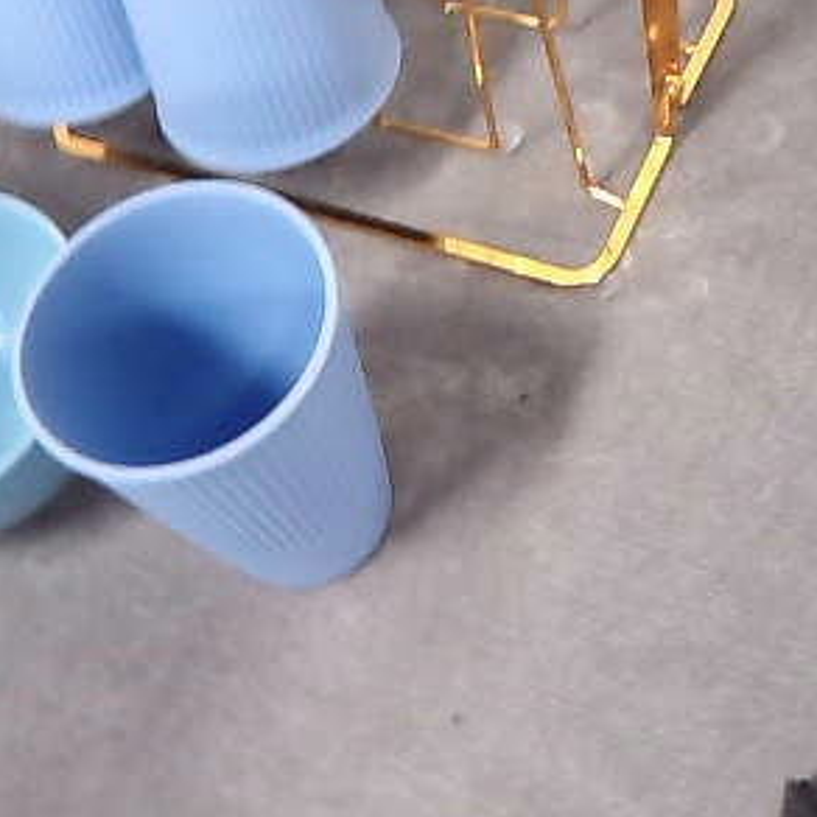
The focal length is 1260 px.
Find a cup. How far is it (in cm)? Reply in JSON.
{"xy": [186, 353], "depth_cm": 35.1}
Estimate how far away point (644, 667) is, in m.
0.35
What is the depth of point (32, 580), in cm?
40.8
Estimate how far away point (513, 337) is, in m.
0.40
